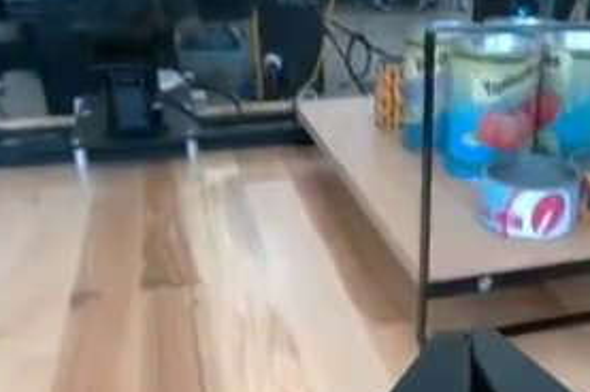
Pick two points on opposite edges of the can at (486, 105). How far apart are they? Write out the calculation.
Actual size ≈ 6.0 cm
Edge pixels: (449, 104), (530, 108)
Size in the image = √((530 - 449)² + (108 - 104)²) = 81 px
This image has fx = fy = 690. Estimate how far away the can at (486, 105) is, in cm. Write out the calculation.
Depth = focal length × actual size / size in the image = 690 × 6.0 / 81 = 51.1 cm
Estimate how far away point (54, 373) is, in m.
0.377
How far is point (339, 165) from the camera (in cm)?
56.5
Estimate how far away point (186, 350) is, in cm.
40.0
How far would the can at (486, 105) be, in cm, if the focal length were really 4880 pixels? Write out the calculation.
Depth = focal length × actual size / size in the image = 4880 × 6.0 / 81 = 361.5 cm
